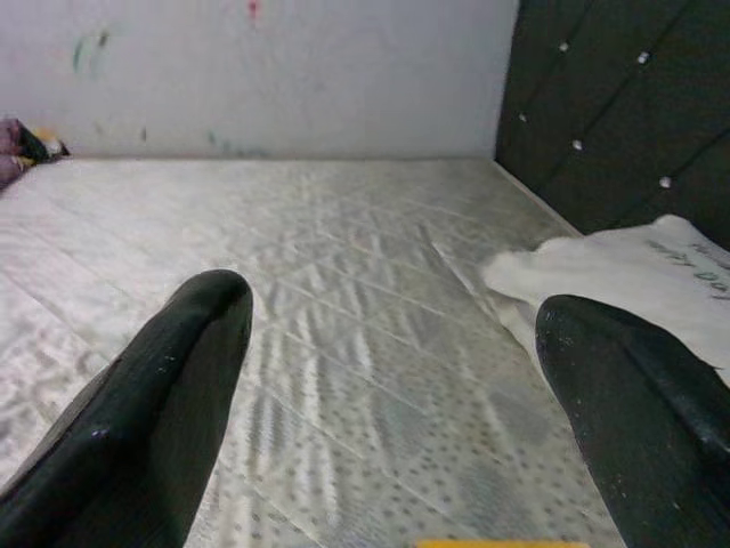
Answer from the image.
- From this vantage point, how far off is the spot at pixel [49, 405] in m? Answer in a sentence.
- Looking through the camera, the spot at pixel [49, 405] is about 0.533 metres away.
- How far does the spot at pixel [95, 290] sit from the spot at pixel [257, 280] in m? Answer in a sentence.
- Measured point to point, the spot at pixel [257, 280] and the spot at pixel [95, 290] are 0.257 metres apart.
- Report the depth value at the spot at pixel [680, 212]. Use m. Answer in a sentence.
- In this image, the depth of the spot at pixel [680, 212] is roughly 0.728 metres.
